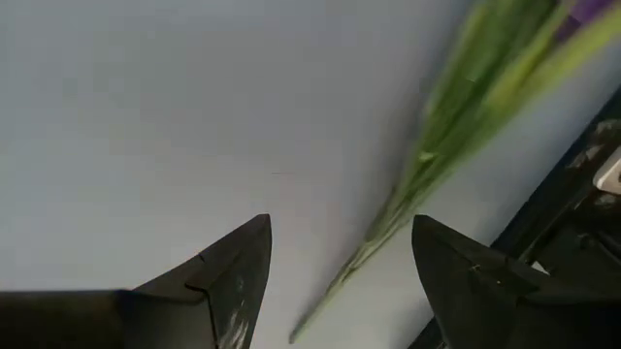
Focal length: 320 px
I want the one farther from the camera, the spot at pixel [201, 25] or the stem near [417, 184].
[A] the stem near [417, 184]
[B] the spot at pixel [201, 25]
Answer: A
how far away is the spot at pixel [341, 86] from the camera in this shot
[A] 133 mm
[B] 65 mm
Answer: A
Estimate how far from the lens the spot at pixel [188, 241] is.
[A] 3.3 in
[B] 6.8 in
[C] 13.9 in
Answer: B
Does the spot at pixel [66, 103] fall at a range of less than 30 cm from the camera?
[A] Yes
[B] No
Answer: A
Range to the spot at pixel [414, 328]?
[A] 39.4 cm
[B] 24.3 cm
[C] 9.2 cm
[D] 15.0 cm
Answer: B
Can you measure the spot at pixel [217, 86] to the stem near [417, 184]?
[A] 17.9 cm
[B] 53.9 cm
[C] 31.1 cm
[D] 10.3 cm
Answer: D
